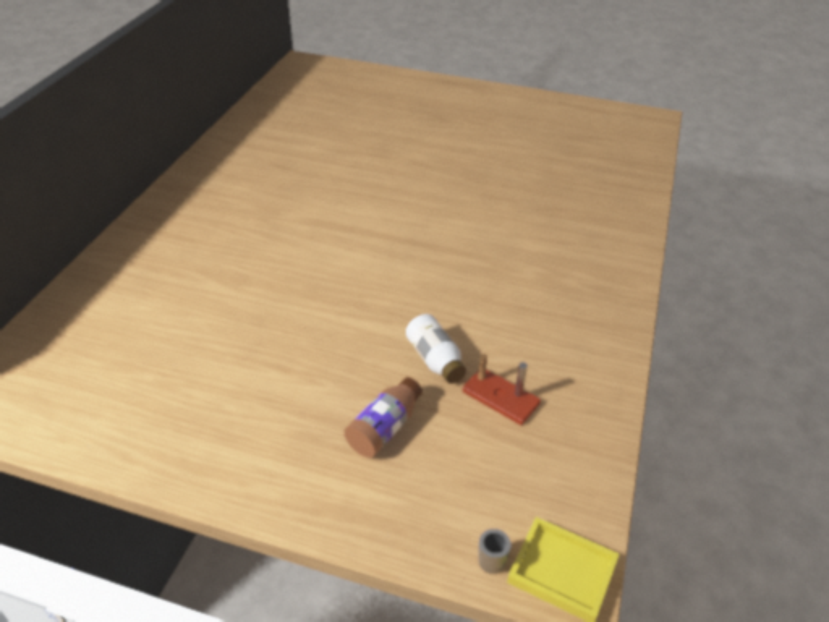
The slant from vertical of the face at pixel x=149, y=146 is 0 deg.
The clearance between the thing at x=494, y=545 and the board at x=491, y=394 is 17.1 cm.
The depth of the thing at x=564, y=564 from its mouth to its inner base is 1.0 cm.
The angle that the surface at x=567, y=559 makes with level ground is 0 deg.
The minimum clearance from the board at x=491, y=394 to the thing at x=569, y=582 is 13.5 cm.
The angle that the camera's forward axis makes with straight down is 47 deg.
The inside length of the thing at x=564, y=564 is 8.1 cm.
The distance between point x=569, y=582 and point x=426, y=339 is 34.4 cm.
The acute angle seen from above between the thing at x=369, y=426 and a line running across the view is 54 deg.
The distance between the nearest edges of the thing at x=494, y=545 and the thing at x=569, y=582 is 0.8 cm.
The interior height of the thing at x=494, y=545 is 3.1 cm.
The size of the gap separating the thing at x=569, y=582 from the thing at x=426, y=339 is 21.1 cm.
